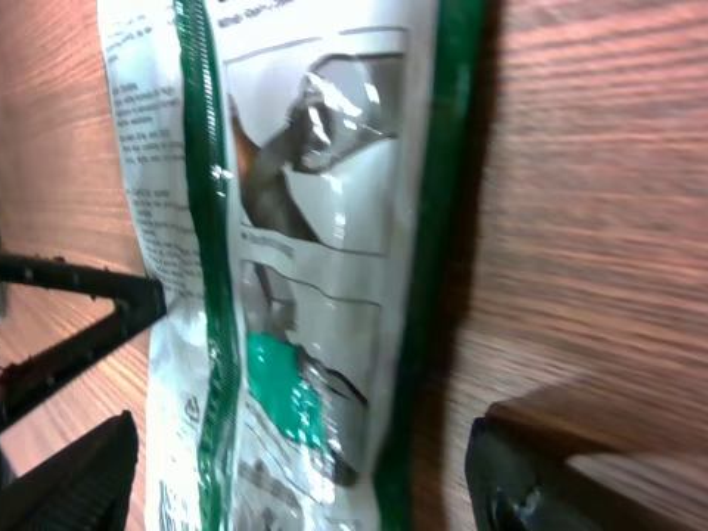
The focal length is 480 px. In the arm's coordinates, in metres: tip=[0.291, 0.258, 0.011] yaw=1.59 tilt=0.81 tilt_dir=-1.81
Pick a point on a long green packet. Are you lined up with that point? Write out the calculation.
Long green packet: pixel (289, 101)
Going straight down, the gripper lands at: (341, 417)
Offset right in the picture ≈ -0.016 m
Offset up in the picture ≈ 0.065 m
Picture right, in the arm's axes = (cos(yaw), sin(yaw)) = (cos(1.59), sin(1.59)) = (-0.019, 1.000)
Picture up, in the arm's axes = (-sin(yaw), cos(yaw)) = (-1.000, -0.019)
Move = offset right × picture right + offset up × picture up = -0.016 × (-0.019, 1.000) + 0.065 × (-1.000, -0.019) = (-0.065, -0.017) m
New position = tip + move = (0.291, 0.258) + (-0.065, -0.017) = (0.226, 0.241) m
Distance to move = √((-0.065)² + (-0.017)²) = 0.067 m
Lined up (within 0.02 m)? 0.067 ≥ 0.02, so no
